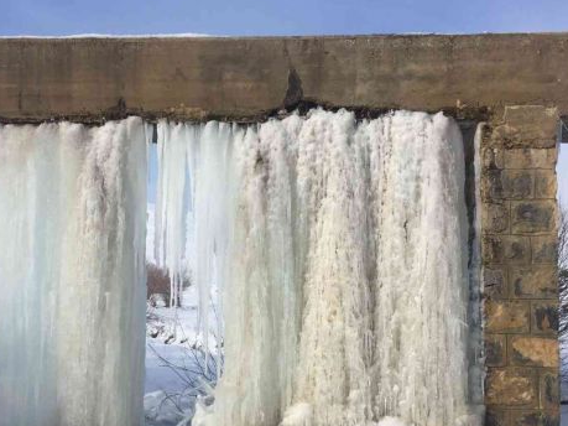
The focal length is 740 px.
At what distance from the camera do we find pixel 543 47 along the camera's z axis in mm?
5125

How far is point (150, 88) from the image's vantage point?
5.22 meters

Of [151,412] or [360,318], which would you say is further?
[151,412]

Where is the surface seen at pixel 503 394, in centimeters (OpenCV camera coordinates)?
(147, 122, 501)

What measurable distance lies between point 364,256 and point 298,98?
3.95 feet

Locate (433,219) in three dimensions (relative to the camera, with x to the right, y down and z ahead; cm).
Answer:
(102, 5, 506)

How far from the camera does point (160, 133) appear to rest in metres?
5.29

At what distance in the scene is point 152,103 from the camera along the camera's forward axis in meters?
5.24

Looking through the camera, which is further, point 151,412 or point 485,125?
point 151,412

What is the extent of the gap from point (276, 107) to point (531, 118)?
1749 mm

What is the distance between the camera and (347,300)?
5023 mm

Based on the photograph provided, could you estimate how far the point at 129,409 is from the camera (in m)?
5.45

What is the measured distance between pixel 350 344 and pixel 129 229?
1810 millimetres

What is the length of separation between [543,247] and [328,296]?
1.49 m

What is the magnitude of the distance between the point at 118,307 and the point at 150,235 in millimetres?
21618

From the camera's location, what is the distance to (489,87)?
514cm

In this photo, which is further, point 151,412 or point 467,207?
point 151,412

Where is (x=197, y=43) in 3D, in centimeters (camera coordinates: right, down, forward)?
(-61, -120, 519)

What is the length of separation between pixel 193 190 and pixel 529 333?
2532 mm

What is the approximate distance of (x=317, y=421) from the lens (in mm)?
4989

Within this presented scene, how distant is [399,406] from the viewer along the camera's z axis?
4996mm
